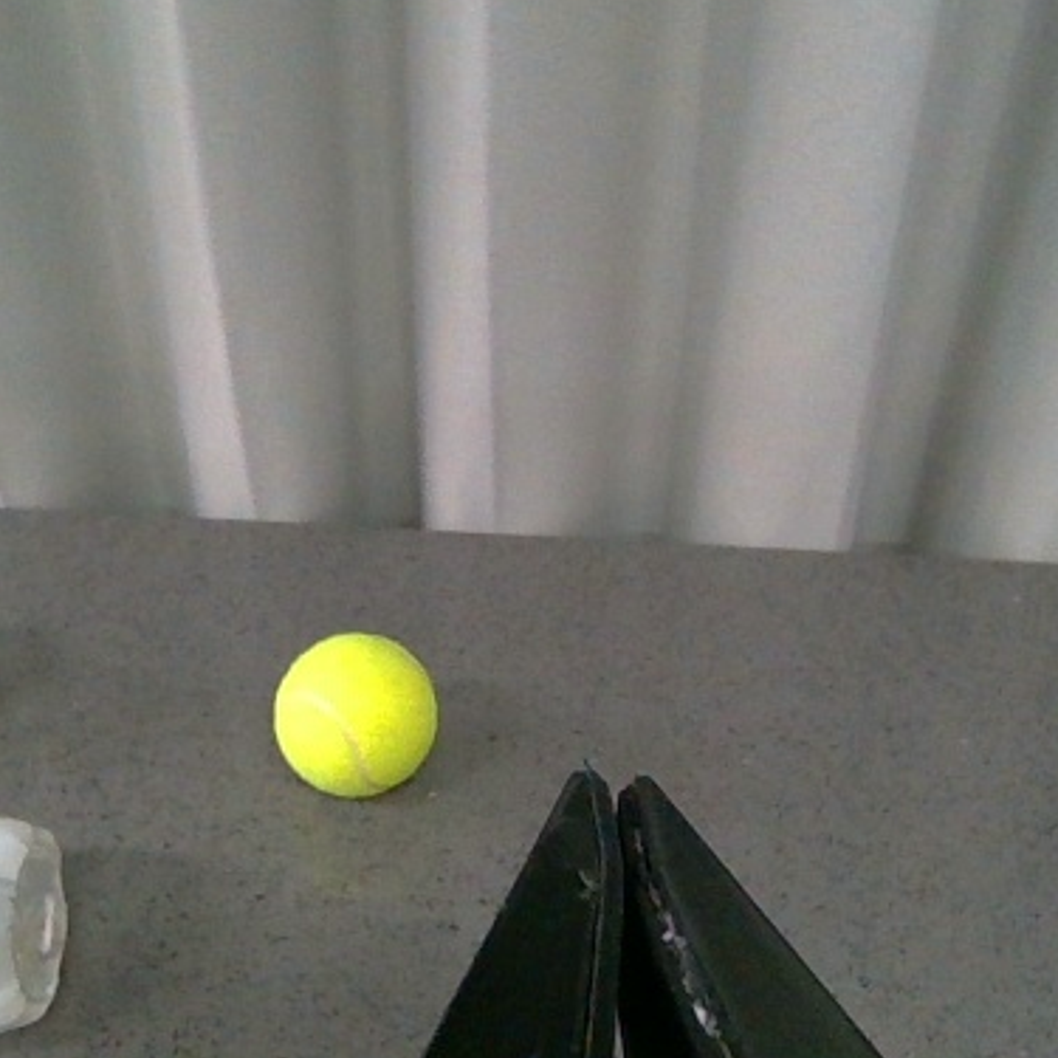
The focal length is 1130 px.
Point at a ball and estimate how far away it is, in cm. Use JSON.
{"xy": [354, 703], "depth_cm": 45.0}
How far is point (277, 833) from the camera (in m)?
0.462
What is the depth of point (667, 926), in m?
0.079
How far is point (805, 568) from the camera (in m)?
0.648
